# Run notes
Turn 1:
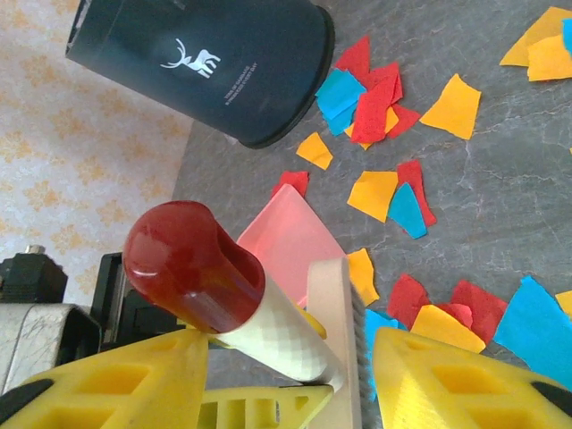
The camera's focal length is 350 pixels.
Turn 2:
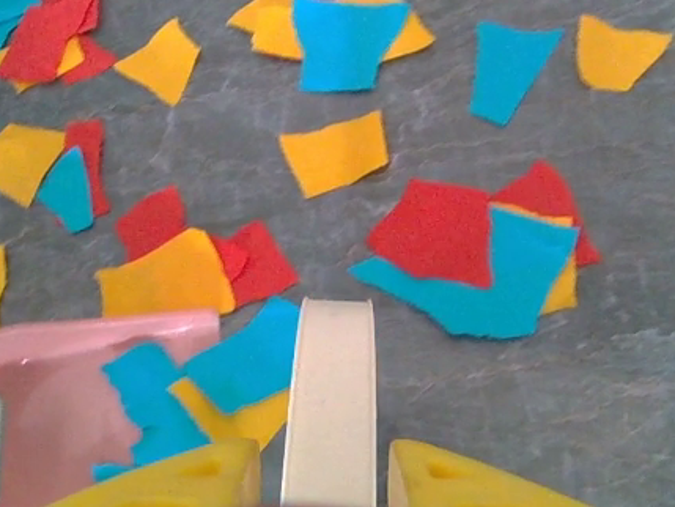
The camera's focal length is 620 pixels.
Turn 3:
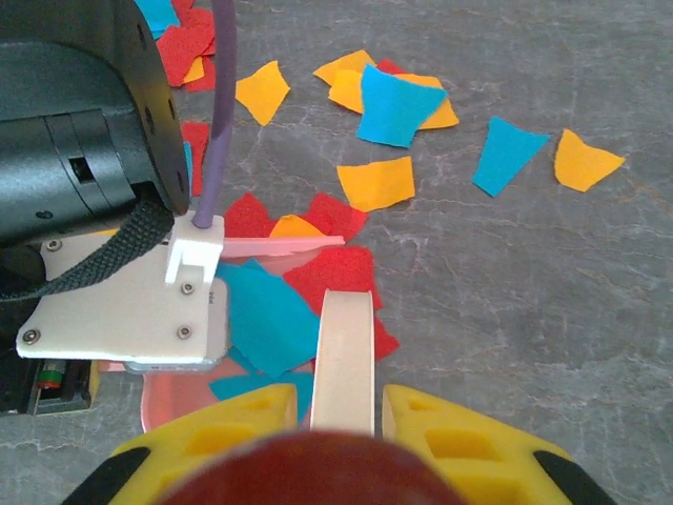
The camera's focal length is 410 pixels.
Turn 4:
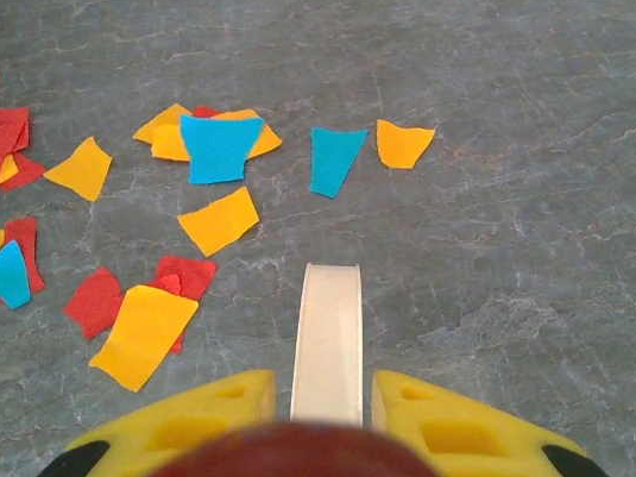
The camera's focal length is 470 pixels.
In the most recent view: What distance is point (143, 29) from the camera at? roughly 0.468m
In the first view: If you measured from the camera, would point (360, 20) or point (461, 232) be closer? point (461, 232)
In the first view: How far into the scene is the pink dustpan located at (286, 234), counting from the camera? roughly 0.437m
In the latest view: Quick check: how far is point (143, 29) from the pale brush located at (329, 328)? roughly 0.433m
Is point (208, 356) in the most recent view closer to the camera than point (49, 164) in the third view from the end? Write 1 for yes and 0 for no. 1
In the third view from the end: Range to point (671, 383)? roughly 0.271m
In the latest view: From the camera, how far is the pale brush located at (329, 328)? roughly 0.162m
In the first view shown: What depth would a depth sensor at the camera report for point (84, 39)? roughly 0.344m
